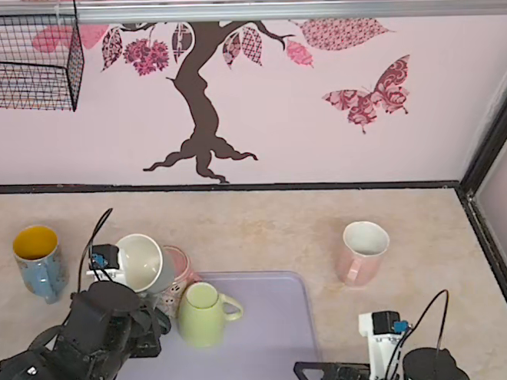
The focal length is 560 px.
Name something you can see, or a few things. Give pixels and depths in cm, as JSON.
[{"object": "blue butterfly mug", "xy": [41, 265], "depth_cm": 98.4}, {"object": "pink patterned mug", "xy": [359, 258], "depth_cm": 98.7}]
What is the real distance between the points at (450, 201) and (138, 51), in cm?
74.3
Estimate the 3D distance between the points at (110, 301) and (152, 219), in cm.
63.2
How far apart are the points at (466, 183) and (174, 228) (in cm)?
66.4
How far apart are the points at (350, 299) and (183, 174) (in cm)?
45.4
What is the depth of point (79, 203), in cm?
122.8
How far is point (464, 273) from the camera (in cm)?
109.4
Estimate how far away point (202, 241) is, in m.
1.14
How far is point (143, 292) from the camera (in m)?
0.77
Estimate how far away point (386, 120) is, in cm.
116.6
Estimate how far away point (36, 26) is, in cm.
93.8
